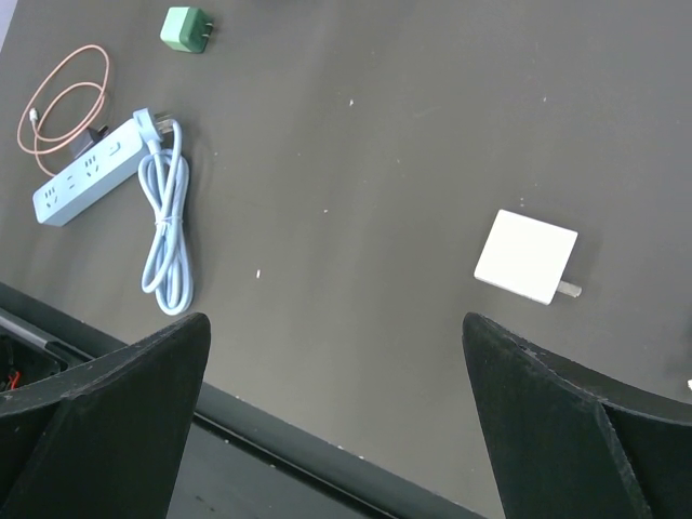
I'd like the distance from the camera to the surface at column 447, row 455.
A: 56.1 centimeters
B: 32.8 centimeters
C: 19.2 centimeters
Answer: B
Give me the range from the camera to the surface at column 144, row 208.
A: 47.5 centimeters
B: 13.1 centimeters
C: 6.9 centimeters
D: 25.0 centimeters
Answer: A
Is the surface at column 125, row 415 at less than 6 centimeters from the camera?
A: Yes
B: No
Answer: B
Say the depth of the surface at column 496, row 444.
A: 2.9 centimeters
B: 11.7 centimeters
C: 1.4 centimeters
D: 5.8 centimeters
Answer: B
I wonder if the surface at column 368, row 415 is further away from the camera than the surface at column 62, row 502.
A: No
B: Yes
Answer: B
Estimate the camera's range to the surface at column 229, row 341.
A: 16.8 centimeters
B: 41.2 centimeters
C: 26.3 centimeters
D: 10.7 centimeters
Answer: B
